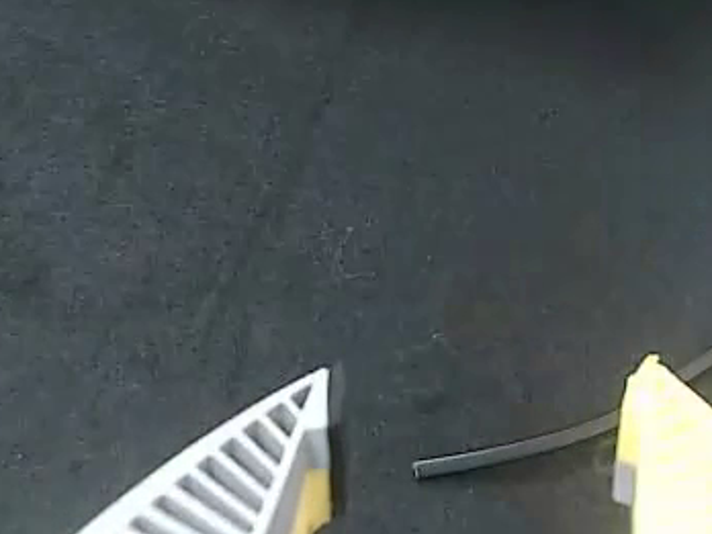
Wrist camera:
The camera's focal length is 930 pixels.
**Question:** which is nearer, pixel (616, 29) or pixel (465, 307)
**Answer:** Pixel (465, 307).

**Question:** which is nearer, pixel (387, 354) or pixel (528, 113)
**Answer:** Pixel (387, 354).

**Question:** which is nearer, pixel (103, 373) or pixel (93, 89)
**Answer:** Pixel (103, 373).

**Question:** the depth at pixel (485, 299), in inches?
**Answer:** 11.5 in.

